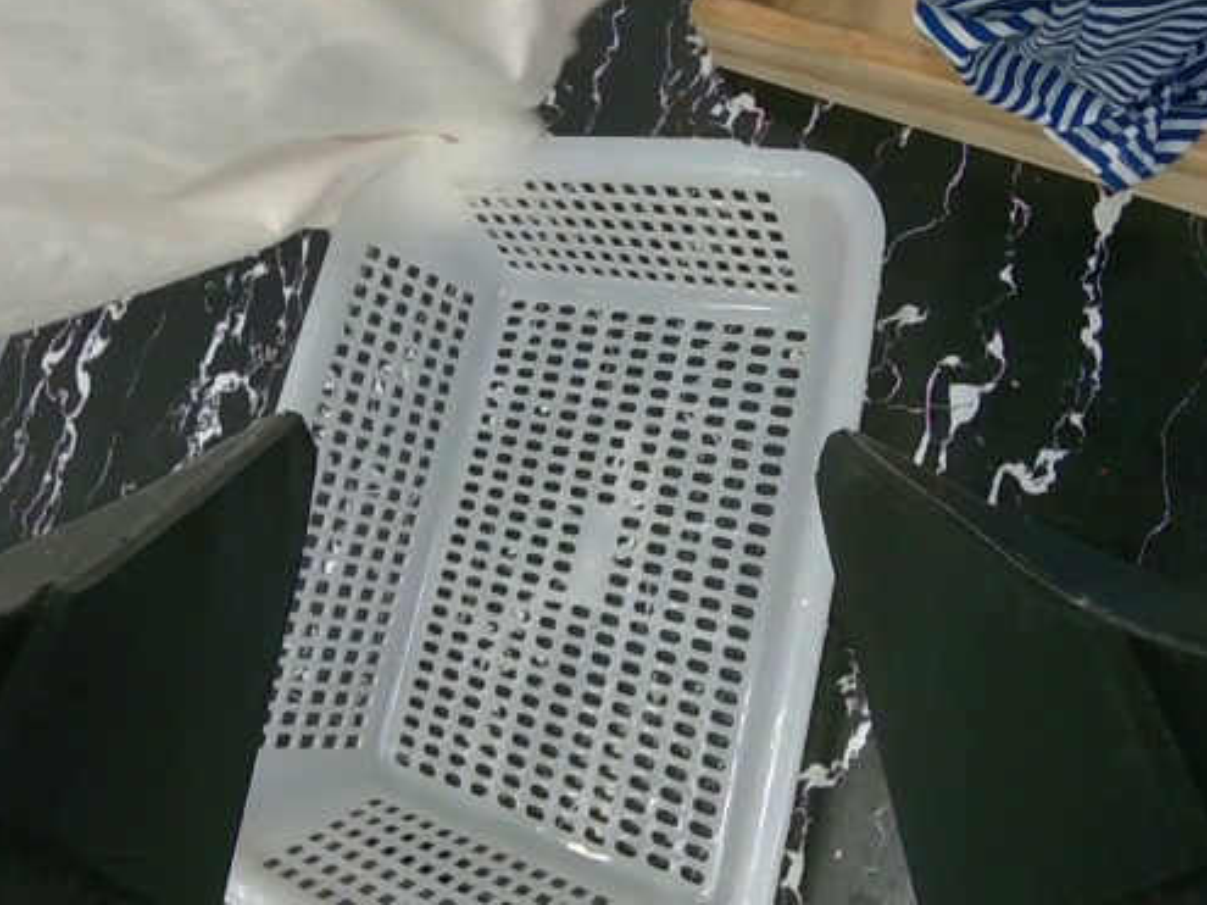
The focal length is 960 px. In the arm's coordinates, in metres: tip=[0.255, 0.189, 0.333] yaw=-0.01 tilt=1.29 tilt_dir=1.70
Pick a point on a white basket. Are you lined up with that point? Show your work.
White basket: pixel (581, 357)
Where the gripper would land if lowered straight down: (883, 620)
Gap right in the picture ≈ -0.137 m
Gap up in the picture ≈ 0.142 m
Picture right, in the arm's axes = (cos(yaw), sin(yaw)) = (cos(-0.01), sin(-0.01)) = (1.000, -0.010)
Picture up, in the arm's axes = (-sin(yaw), cos(yaw)) = (0.010, 1.000)
Move = gap right * picture right + gap up * picture up = -0.137 * (1.000, -0.010) + 0.142 * (0.010, 1.000) = (-0.136, 0.143) m
New position = tip + move = (0.255, 0.189) + (-0.136, 0.143) = (0.119, 0.332) m
Length of the move = sqrt((-0.136)^2 + 0.143^2) = 0.197 m
Lined up (within 0.02 m)? 0.197 >= 0.02, so no
